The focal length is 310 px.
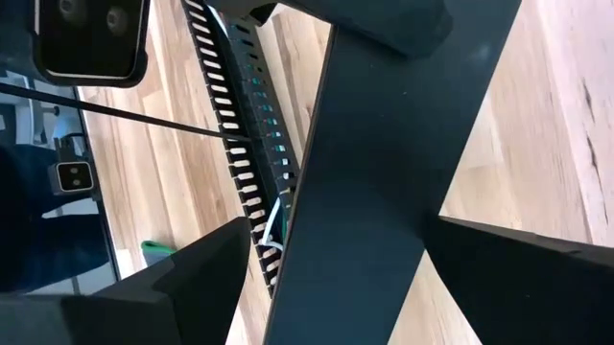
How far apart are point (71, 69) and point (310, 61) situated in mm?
240

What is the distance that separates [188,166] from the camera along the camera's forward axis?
401 mm

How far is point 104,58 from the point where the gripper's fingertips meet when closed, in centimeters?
10.4

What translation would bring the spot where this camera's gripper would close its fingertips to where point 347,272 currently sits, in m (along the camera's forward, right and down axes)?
(0.002, 0.004, 0.017)

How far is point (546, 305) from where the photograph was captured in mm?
60

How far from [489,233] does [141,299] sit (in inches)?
3.13

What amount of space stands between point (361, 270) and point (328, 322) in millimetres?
26

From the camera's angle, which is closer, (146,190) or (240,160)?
(240,160)

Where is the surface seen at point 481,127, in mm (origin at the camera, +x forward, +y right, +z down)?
(253, 142, -38)

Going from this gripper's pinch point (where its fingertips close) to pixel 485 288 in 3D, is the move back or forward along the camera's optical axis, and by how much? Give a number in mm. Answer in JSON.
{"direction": "back", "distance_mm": 32}

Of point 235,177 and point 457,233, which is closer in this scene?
point 457,233

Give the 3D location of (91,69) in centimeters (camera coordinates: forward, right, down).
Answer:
(10.9, -7.7, -3.7)

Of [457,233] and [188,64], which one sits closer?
[457,233]

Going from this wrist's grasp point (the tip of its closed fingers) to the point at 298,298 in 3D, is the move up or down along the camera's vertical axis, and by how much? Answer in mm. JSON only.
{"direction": "down", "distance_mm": 27}

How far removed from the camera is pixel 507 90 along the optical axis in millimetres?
243

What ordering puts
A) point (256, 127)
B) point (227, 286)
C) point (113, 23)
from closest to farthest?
point (227, 286) < point (113, 23) < point (256, 127)

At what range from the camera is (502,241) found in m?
0.075

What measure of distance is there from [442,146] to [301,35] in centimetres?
25.8

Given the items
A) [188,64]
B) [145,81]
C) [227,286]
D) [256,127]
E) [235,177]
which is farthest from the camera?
[145,81]

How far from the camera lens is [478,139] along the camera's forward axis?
0.255m

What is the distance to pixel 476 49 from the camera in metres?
0.088

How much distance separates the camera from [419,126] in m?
0.095

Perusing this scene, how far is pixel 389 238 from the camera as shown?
0.355 feet

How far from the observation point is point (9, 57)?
8.7 centimetres

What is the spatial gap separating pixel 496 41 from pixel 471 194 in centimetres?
20.0

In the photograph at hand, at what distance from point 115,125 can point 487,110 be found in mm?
478

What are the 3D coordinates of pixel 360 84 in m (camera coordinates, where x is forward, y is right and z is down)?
(0.090, 0.015, -0.026)
